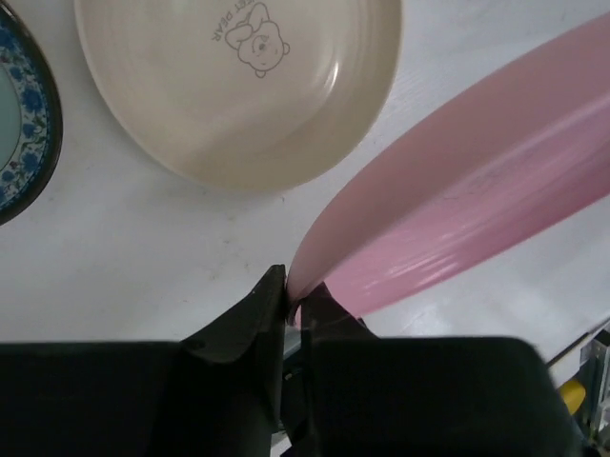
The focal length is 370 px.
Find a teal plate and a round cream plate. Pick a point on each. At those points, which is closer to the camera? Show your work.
Teal plate: at (30, 113), depth: about 20.0 cm
Round cream plate: at (246, 94), depth: about 25.0 cm
Comparison: 20.0 < 25.0
Closer to the camera: teal plate
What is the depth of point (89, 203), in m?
0.245
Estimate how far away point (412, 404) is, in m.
0.030
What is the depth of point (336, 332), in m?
0.080
